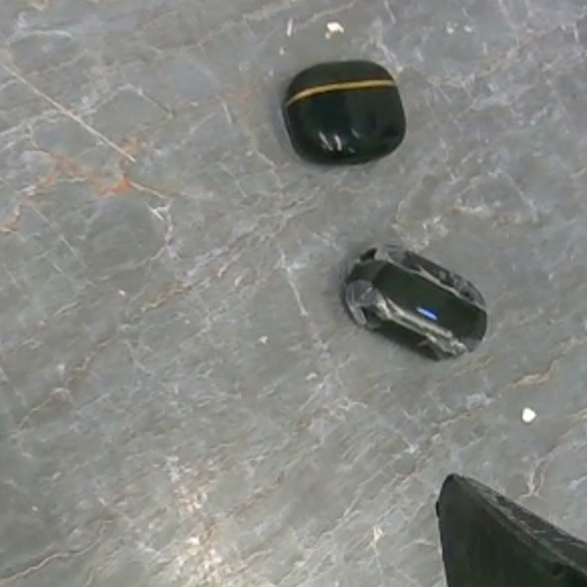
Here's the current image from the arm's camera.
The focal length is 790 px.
narrower than 2.9 cm, the gold-lined case seen at (344, 109)? Yes or no?
No

Checking: how far is the gold-lined case seen at (344, 109) from my camera right now? Use centimetres.
Approximately 33.5 cm

